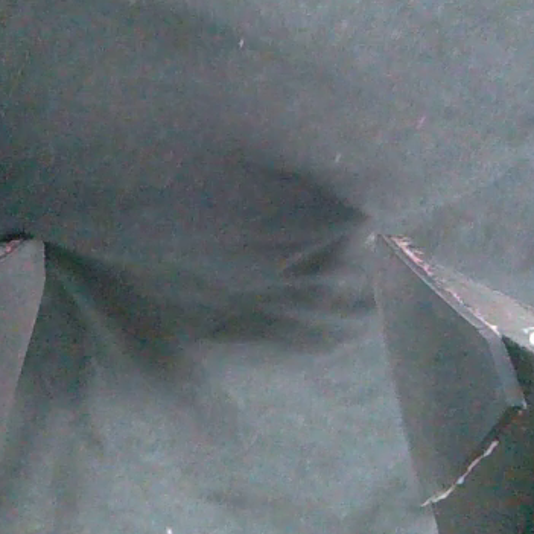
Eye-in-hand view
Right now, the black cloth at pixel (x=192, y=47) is 4.9 cm from the gripper tips.
